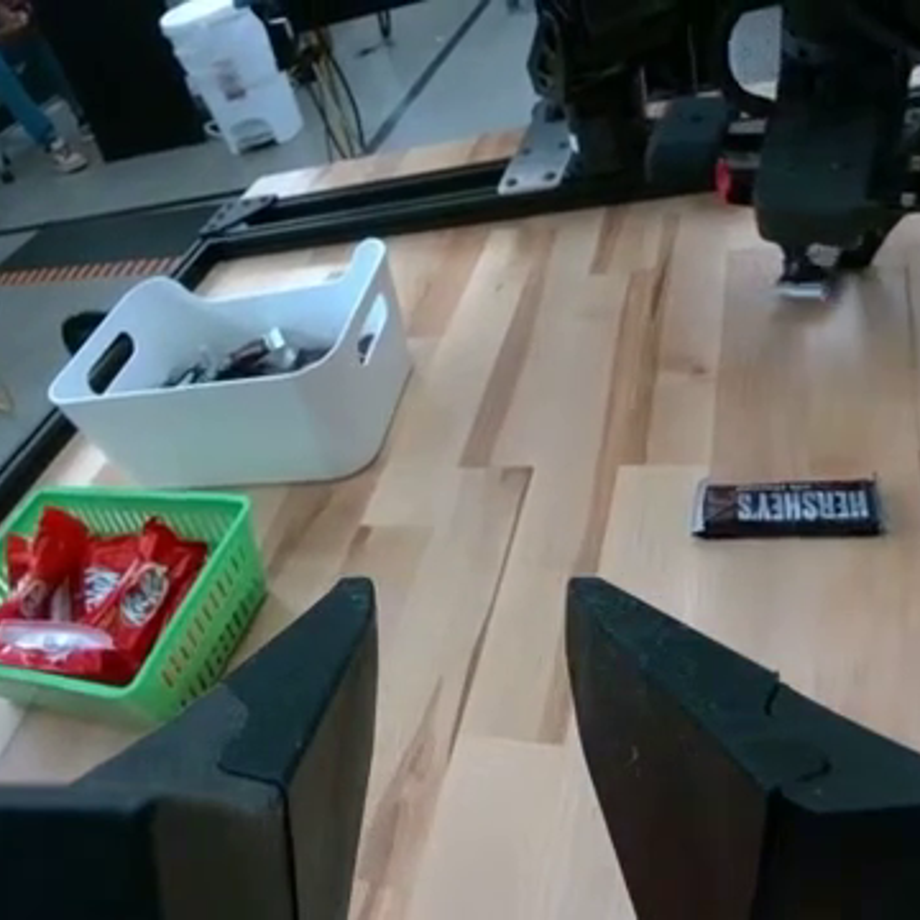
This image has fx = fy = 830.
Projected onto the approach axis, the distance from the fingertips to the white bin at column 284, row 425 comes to 33.1 cm.
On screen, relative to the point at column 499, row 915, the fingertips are higher.
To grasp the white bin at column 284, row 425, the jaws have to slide left.
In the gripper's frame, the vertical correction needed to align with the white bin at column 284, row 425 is 7.6 cm down.
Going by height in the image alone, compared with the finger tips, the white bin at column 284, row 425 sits higher.
